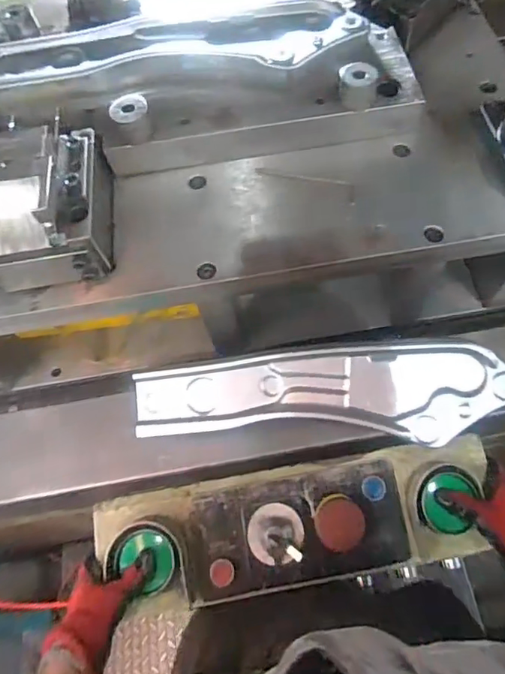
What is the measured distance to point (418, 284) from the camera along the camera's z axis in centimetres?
63.5

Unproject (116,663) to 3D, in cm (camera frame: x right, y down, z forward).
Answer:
(-18.7, 44.6, 78.8)

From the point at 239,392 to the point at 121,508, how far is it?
22.9cm

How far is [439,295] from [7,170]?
0.525m

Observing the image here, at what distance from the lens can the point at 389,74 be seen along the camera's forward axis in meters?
0.543

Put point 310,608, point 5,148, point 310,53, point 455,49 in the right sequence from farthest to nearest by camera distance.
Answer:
point 310,608 → point 455,49 → point 310,53 → point 5,148

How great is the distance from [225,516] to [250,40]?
58.7 centimetres

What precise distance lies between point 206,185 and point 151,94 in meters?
0.117

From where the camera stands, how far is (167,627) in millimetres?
807

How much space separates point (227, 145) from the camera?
1.838 feet

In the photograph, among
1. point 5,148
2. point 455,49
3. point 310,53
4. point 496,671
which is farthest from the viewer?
point 455,49

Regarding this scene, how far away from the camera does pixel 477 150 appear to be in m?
0.549

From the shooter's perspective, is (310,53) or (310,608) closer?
(310,53)

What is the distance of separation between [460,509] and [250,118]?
1.685ft

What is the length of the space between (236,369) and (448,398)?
0.242 metres

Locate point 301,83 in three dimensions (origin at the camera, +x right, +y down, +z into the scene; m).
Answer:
(0.056, -0.293, 0.542)

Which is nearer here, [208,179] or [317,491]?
[208,179]

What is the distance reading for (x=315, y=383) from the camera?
59.5cm

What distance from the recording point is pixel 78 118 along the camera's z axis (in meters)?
0.549

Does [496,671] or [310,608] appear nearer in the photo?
[496,671]

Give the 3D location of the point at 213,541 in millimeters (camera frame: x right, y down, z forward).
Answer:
(-46, 248, 672)

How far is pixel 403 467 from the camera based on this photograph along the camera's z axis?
0.668m

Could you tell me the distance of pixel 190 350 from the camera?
75.2 centimetres
